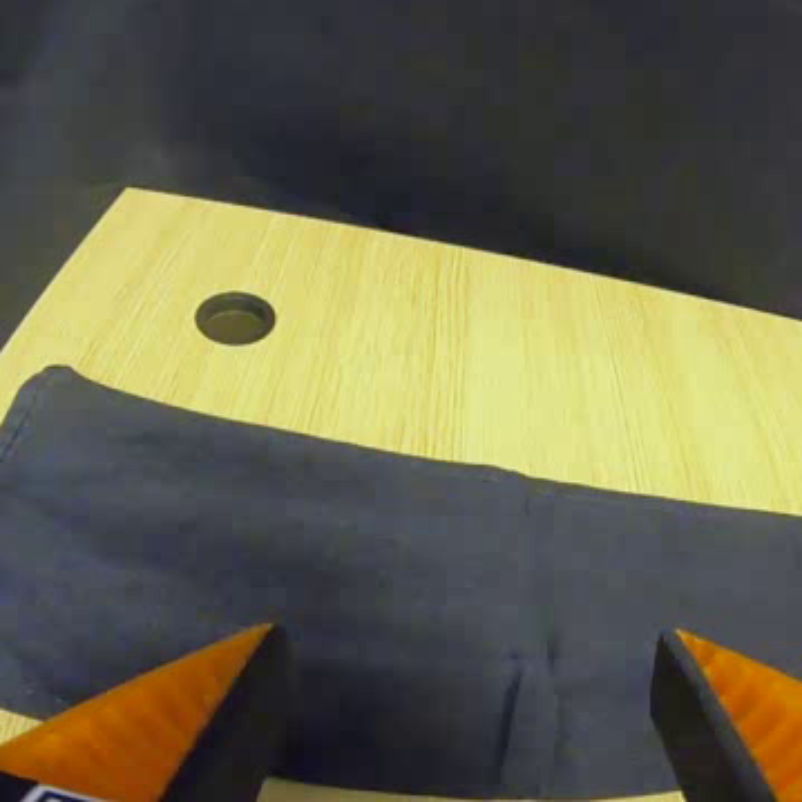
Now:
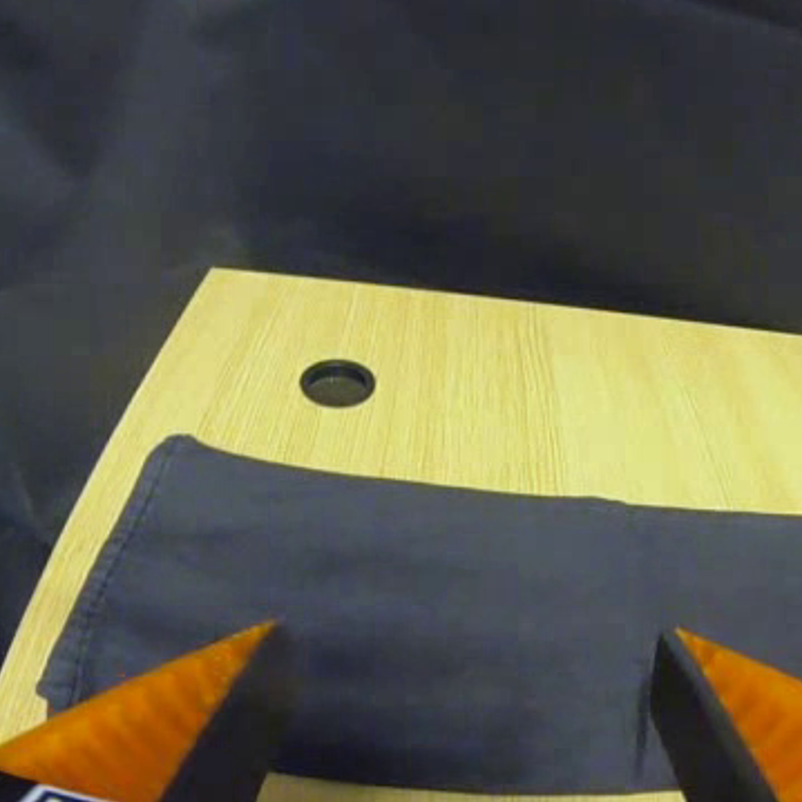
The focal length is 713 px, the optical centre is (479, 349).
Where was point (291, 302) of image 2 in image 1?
[201, 229]
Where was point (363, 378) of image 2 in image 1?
[263, 315]
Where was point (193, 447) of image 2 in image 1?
[70, 380]
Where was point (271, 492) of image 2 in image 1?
[147, 433]
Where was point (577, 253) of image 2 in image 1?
[511, 201]
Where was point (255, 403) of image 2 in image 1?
[145, 335]
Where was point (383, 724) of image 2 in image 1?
hidden
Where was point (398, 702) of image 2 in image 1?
hidden
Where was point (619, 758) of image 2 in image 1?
[480, 754]
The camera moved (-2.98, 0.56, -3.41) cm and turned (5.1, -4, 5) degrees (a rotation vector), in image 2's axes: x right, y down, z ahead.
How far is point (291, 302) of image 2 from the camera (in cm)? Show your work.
In image 1: (201, 229)
Lens distortion: too large to triangulate
Depth by eye ≈ 62.2 cm
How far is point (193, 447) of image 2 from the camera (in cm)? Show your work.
In image 1: (70, 380)
Lens distortion: too large to triangulate
Depth by eye ≈ 43.4 cm
